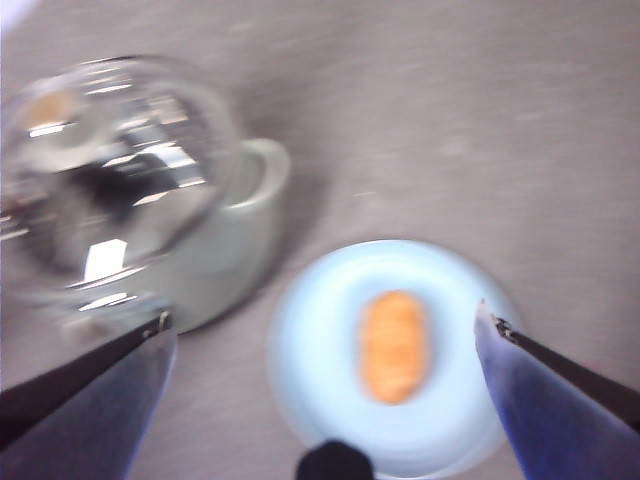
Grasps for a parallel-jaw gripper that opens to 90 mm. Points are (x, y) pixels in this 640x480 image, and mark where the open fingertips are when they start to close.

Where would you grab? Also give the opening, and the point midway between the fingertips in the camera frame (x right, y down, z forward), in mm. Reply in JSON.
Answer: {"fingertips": [[349, 348], [439, 352]], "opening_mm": 73, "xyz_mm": [53, 91, 367]}

